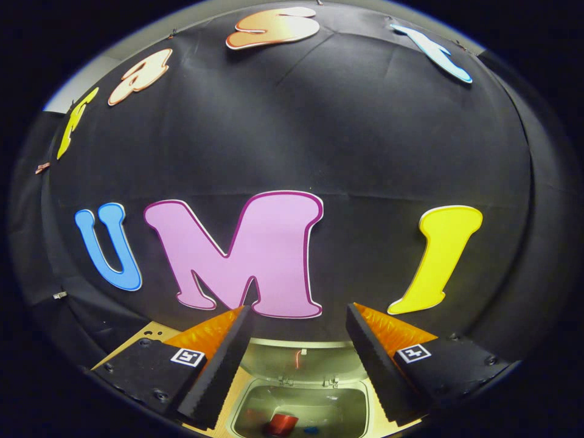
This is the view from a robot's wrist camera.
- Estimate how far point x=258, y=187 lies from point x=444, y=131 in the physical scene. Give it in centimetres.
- Around 34.2 centimetres.
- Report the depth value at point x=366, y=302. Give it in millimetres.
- That's 350 millimetres.
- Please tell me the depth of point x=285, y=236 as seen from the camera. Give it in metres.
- Around 0.311 metres.
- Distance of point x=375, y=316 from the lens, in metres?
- It's roughly 0.110 metres from the lens.
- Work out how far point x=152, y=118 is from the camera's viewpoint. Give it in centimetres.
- Around 25.7 centimetres.
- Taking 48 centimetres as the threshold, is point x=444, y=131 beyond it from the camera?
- No.
